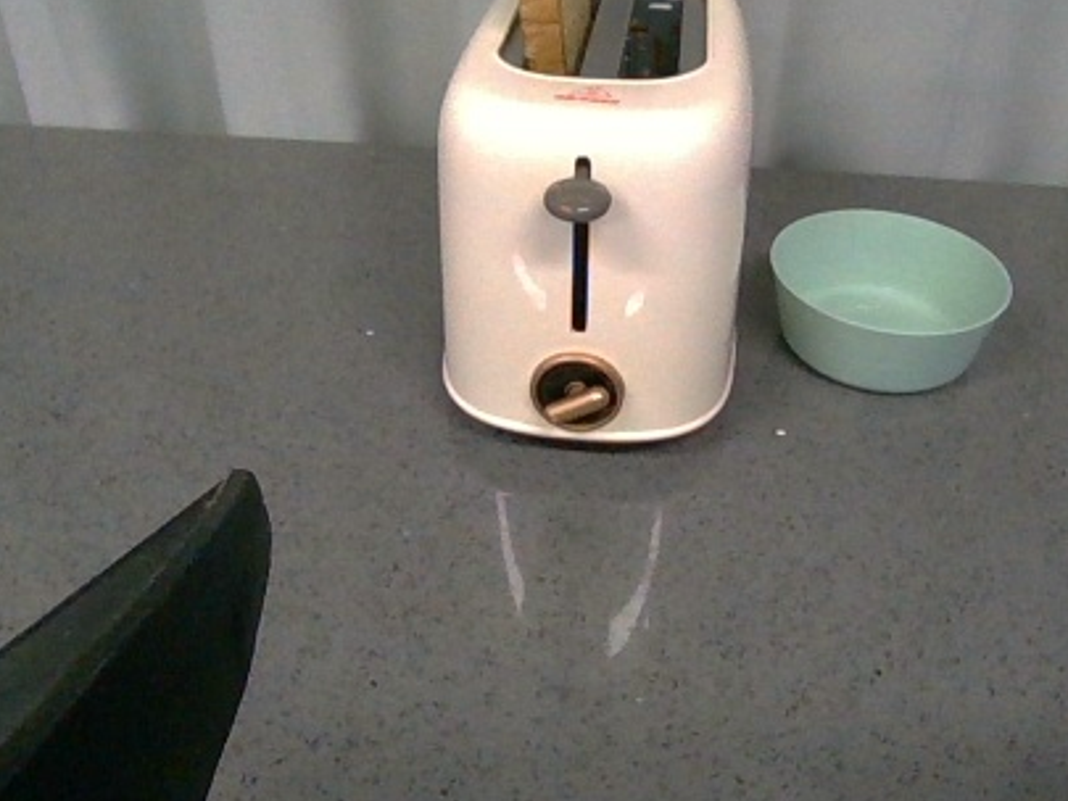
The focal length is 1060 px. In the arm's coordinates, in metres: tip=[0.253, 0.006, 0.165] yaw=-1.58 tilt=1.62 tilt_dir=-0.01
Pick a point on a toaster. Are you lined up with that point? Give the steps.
Toaster: pixel (594, 188)
Where the gripper would land if lowered vertically: below the image
Error right in the image ≈ -0.003 m
Error up in the image ≈ 0.278 m
Image right, in the arm's axes = (cos(yaw), sin(yaw)) = (cos(-1.58), sin(-1.58)) = (-0.009, -1.000)
Image up, in the arm's axes = (-sin(yaw), cos(yaw)) = (1.000, -0.009)
Move = error right * image right + error up * image up = -0.003 * (-0.009, -1.000) + 0.278 * (1.000, -0.009) = (0.278, 0.000) m
Target = tip + move = (0.253, 0.006) + (0.278, 0.000) = (0.531, 0.006) m
Distance to move = sqrt(0.278^2 + 0.000^2) = 0.278 m
Lined up (within 0.02 m)? 0.278 >= 0.02, so no
